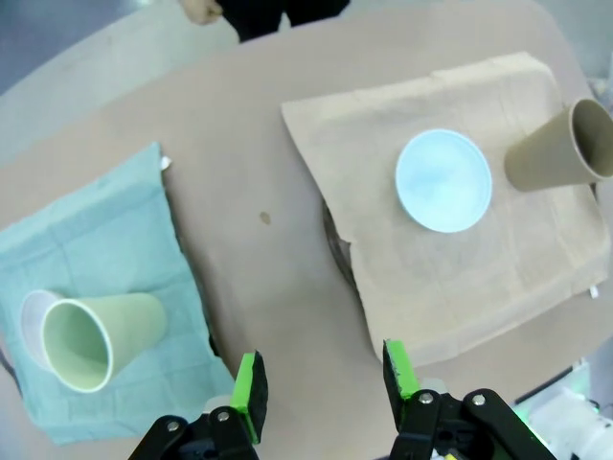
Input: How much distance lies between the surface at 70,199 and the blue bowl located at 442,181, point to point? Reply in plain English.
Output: Best guess: 45.4 centimetres.
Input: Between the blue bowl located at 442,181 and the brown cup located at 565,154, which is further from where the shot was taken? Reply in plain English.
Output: The blue bowl, it's more distant.
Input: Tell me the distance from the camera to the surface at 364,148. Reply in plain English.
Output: Roughly 40.3 centimetres.
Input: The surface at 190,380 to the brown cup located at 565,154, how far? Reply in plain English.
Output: About 47.5 centimetres, straight-line.
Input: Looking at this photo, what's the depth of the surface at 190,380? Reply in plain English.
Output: About 38.3 centimetres.
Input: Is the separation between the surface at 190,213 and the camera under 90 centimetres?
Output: Yes.
